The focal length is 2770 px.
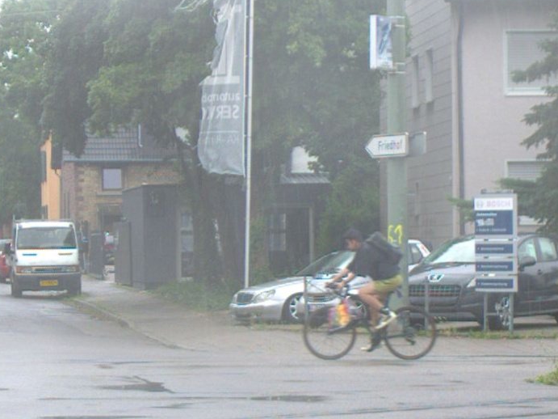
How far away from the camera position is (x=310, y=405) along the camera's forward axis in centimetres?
2548

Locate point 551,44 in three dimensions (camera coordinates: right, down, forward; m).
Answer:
(6.08, -3.66, 62.73)

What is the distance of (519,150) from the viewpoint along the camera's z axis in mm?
62455

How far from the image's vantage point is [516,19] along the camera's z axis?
62.6m

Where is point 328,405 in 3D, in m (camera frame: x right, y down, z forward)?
(0.45, 1.79, 25.47)

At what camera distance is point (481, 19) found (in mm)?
62505

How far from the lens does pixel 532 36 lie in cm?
6264

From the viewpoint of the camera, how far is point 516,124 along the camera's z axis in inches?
2461

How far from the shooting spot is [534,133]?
62541mm

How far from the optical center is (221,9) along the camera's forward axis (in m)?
58.2

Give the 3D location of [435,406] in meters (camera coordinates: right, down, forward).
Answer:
(1.44, 1.80, 25.60)

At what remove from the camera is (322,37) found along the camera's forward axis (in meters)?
57.6
